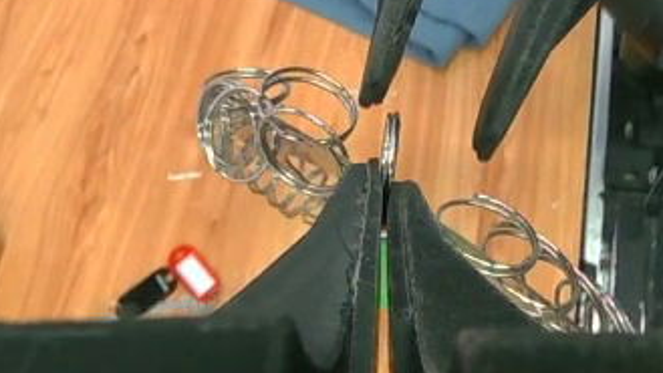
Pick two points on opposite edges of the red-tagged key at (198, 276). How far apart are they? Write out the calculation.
Physical span ~ 4.5 cm
Edges: (173, 251), (216, 294)
Span in pixels = sqrt((216 - 173)**2 + (294 - 251)**2) = 61 px
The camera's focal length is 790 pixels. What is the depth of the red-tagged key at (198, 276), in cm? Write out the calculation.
Distance = focal length * physical span / span in pixels = 790 * 4.5 / 61 = 58.3 cm
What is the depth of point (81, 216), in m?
0.59
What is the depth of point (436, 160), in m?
0.58
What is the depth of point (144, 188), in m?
0.60
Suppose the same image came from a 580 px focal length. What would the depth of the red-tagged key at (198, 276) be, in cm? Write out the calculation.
Distance = focal length * physical span / span in pixels = 580 * 4.5 / 61 = 42.8 cm
